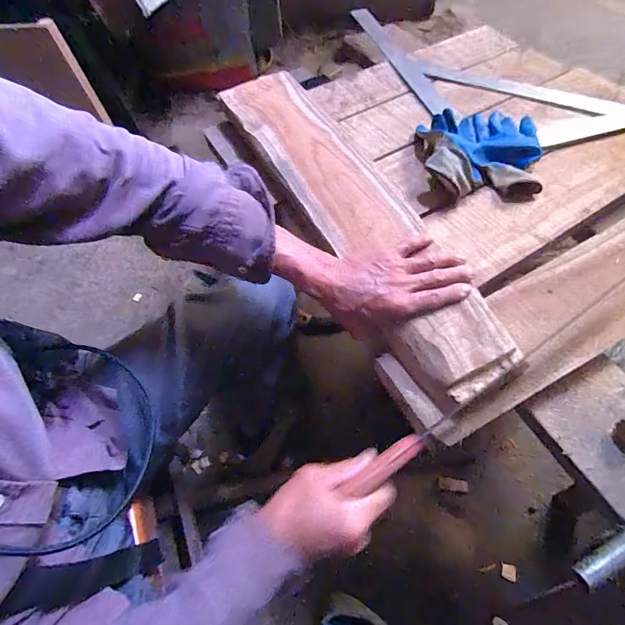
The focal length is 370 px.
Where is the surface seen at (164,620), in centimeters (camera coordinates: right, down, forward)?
(-11.8, 24.5, 29.4)

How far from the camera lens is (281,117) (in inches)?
24.50

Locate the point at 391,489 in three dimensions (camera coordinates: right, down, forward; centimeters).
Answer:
(7.4, 16.5, 34.5)

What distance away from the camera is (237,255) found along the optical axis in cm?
38.7

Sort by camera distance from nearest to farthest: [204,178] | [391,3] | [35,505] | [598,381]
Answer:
[35,505]
[204,178]
[598,381]
[391,3]

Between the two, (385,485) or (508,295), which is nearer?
(385,485)

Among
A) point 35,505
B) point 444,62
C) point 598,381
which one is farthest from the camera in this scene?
point 444,62

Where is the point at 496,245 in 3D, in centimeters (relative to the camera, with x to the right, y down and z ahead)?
(25.5, -9.2, 51.2)

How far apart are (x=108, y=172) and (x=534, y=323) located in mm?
481

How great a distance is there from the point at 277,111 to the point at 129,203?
15.88 inches

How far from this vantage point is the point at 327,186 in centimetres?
53.7

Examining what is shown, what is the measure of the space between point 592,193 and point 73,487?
775 mm

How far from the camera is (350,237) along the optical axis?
48.7 centimetres

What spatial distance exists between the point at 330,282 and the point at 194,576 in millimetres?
307

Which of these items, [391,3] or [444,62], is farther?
[391,3]

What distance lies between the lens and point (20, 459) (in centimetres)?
27.6

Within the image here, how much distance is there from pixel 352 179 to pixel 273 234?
0.684 feet

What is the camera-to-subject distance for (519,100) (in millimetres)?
670

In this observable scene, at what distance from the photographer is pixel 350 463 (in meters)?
0.35

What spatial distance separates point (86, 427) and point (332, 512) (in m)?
0.30

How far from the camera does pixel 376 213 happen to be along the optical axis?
505 millimetres

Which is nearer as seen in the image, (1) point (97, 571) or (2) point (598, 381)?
(1) point (97, 571)

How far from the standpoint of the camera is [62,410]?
42.4cm
